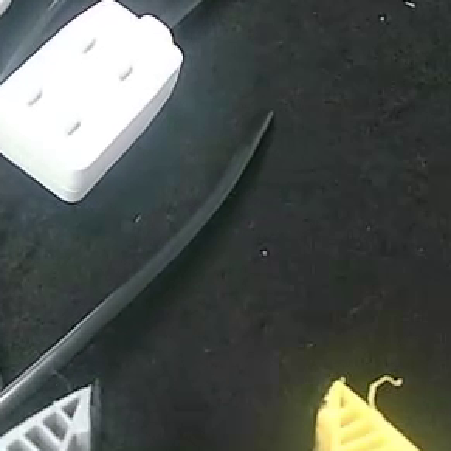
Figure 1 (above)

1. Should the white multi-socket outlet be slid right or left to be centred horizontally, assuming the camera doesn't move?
right
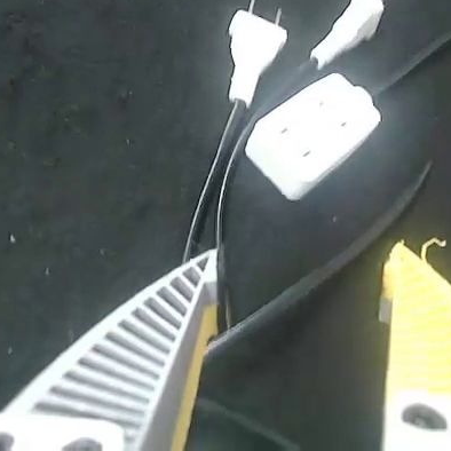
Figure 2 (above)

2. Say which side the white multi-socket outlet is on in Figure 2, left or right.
right
